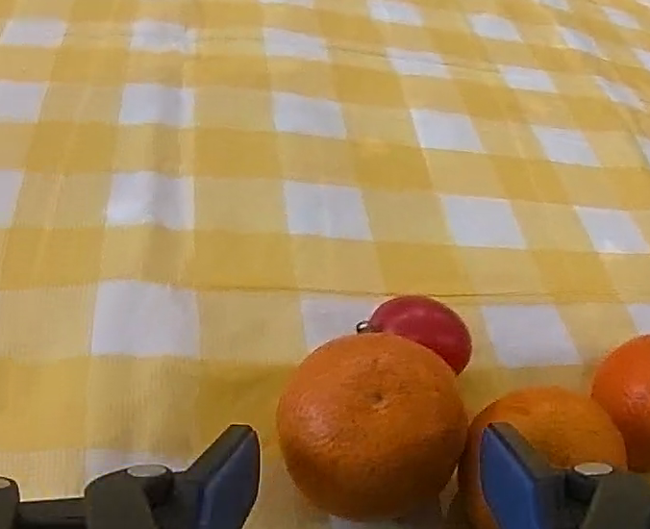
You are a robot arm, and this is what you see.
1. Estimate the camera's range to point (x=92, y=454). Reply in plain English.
Close to 17.3 centimeters.
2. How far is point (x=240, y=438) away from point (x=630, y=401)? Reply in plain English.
approx 11.5 centimeters
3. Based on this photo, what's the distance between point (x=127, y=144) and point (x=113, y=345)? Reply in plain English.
It comes to 9.3 centimeters.
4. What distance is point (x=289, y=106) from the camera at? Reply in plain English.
About 29.6 centimeters from the camera.
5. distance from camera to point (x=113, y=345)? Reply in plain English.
I'd say 19.7 centimeters.
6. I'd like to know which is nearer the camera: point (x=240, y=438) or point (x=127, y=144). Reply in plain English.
Closer: point (x=240, y=438)
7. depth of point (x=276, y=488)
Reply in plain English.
17.9 centimeters or so.
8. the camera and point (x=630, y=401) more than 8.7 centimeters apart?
yes
